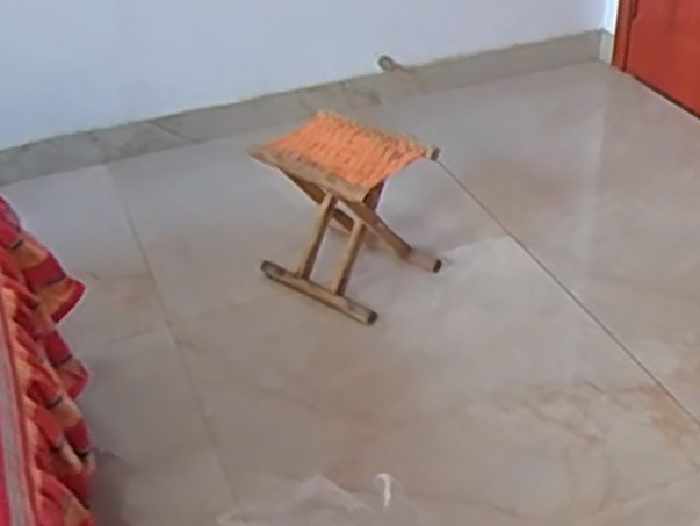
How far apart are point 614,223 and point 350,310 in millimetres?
608

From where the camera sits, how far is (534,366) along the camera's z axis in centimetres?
160.6

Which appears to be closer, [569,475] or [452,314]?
[569,475]

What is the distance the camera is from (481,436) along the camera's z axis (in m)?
1.518

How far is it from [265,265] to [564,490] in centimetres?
76.3

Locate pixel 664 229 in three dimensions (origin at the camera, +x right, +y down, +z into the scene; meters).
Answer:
(0.656, -0.070, 1.845)

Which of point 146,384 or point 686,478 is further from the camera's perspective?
point 146,384

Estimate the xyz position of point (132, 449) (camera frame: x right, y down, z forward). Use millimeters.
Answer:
(-349, 303, 1529)

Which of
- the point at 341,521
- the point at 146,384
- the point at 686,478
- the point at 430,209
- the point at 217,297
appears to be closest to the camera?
the point at 341,521

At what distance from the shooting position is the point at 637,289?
5.724 ft

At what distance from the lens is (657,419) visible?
1.471 meters

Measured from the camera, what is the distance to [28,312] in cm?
128.9

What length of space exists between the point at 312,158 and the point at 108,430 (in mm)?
587

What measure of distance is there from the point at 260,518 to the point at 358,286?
2.199 ft

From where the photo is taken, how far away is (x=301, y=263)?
185.4 centimetres

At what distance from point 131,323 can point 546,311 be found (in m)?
0.800

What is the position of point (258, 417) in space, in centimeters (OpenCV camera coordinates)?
(-15.2, 26.0, 156.2)

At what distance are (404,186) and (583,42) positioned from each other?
2.658 feet

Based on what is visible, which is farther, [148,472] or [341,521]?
[148,472]

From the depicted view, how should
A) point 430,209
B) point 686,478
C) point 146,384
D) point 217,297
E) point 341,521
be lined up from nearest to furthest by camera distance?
point 341,521
point 686,478
point 146,384
point 217,297
point 430,209

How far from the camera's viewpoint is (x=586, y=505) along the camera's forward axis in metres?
1.409

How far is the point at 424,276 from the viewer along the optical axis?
179.5cm

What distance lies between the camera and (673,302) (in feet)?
5.595
